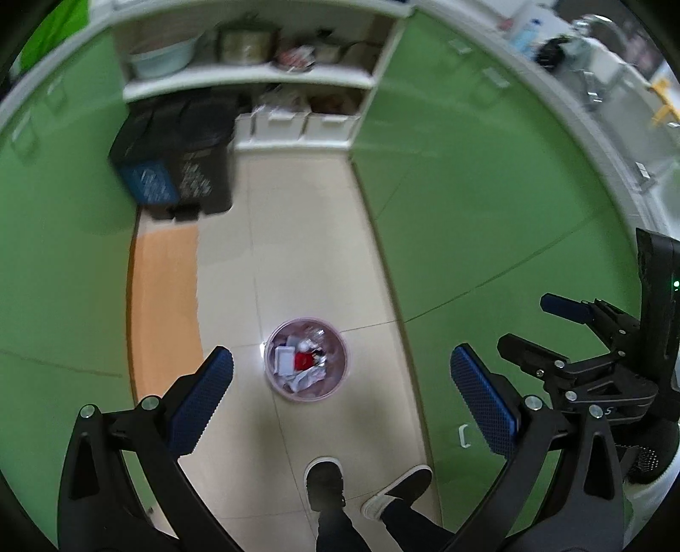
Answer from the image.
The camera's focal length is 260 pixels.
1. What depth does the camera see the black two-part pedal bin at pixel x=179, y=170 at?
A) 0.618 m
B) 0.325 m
A
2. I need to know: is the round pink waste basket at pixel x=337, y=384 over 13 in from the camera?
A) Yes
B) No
A
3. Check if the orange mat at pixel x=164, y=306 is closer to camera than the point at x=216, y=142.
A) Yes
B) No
B
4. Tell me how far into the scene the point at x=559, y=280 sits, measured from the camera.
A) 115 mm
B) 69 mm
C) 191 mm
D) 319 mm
D
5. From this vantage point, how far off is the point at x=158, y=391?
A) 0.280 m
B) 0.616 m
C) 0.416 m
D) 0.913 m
B
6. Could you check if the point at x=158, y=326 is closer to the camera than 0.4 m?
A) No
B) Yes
A
